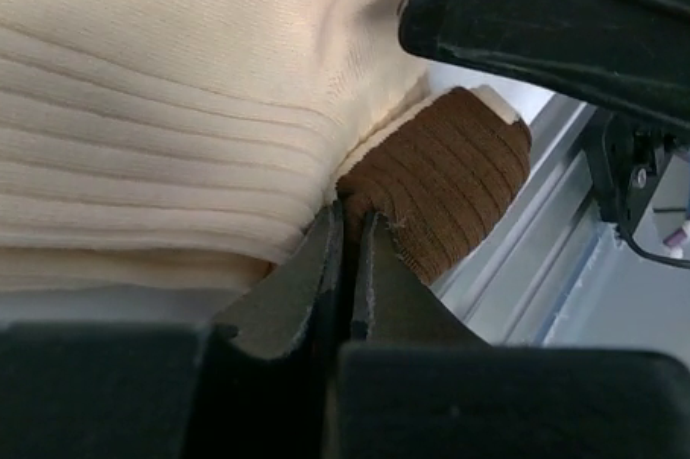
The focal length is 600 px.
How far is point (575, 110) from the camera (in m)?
0.28
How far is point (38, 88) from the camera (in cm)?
10.7
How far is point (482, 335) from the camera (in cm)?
22.3
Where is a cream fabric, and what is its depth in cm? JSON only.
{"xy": [129, 76], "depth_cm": 11.8}
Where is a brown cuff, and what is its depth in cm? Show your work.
Pixel: (443, 178)
Opposite edges: (389, 136), (487, 234)
Span in pixels = √((487 − 389)² + (234 − 136)²) = 139 px
True span ≈ 3.7 cm
Depth = focal length × true span ÷ span in pixels = 600 × 3.7 ÷ 139 = 16.0 cm
